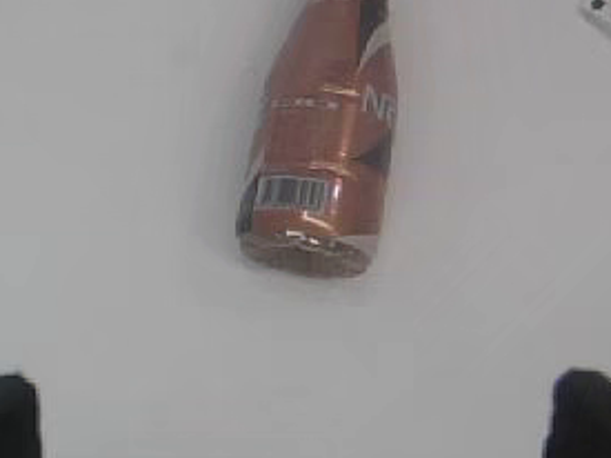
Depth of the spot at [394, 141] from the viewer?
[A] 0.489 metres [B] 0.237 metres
[A]
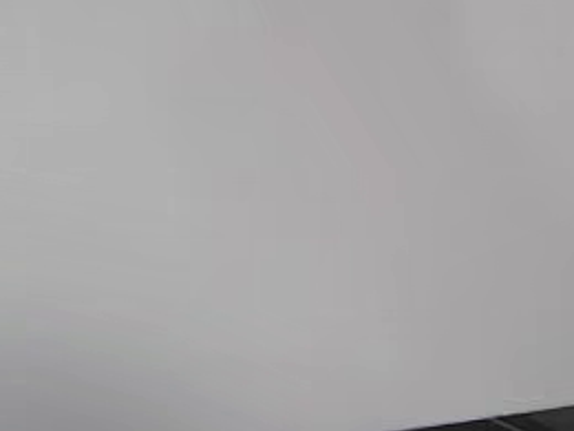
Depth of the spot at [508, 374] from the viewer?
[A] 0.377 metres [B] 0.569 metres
[A]
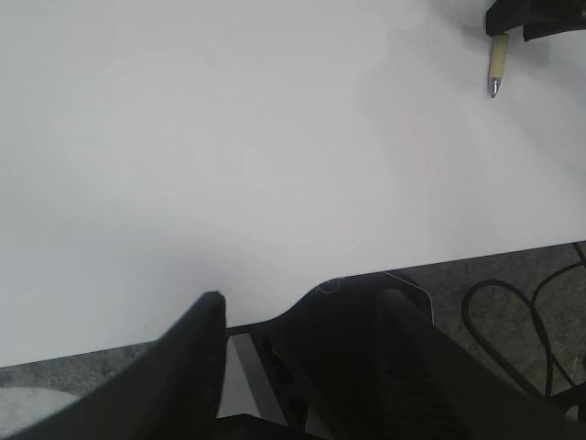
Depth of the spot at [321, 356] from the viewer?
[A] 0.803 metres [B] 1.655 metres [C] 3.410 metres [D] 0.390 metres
[A]
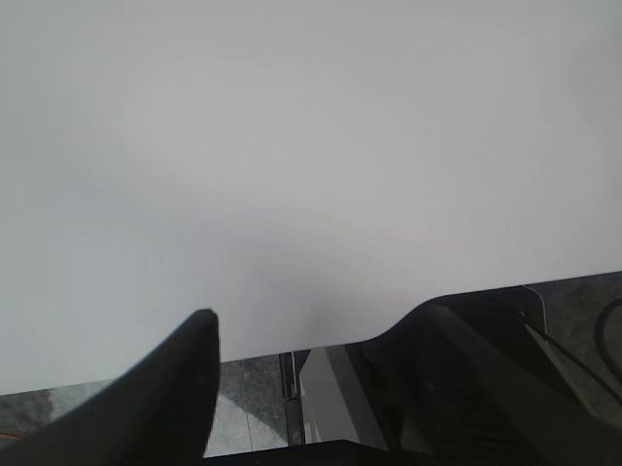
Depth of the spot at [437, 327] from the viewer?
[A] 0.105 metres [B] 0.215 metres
[A]
